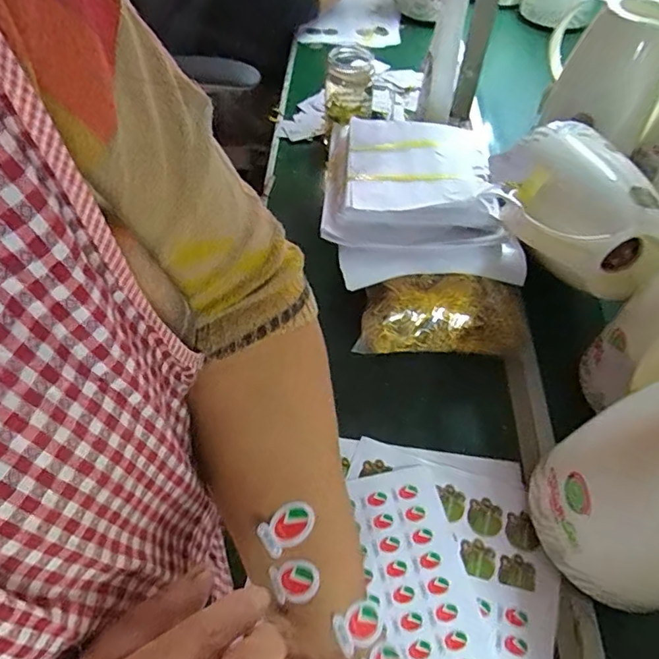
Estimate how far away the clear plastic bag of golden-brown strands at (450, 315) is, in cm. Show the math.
Opposite edges: (361, 316), (525, 317)
Real size ~ 19.2 cm
Size in the image = sqrt((525 - 361)**2 + (317 - 316)**2) = 164 px
Focal length ~ 510 px
Distance from the camera = focal length * real size / size in the image = 510 * 19.2 / 164 = 59.7 cm
